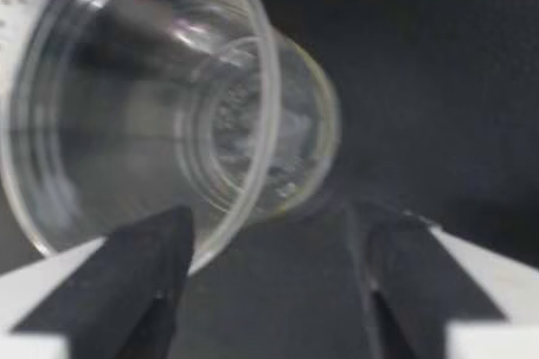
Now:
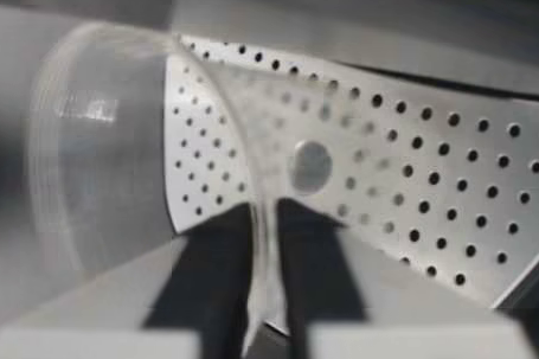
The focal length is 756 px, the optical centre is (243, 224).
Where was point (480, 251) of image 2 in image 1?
out of view
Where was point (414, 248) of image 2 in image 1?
out of view
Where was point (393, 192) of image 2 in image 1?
out of view
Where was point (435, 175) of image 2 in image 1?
out of view
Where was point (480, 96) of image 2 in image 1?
out of view
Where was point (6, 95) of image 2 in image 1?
out of view
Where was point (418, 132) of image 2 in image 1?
out of view
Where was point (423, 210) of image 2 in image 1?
out of view
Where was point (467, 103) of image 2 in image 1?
out of view
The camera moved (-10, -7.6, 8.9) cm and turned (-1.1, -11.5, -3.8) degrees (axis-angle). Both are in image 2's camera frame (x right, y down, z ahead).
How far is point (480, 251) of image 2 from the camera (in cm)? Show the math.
Match in image 1: out of view, so can't triangulate
Depth by eye ≈ 20.5 cm
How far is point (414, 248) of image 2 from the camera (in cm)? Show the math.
Match in image 1: out of view, so can't triangulate
Depth by eye ≈ 21.8 cm
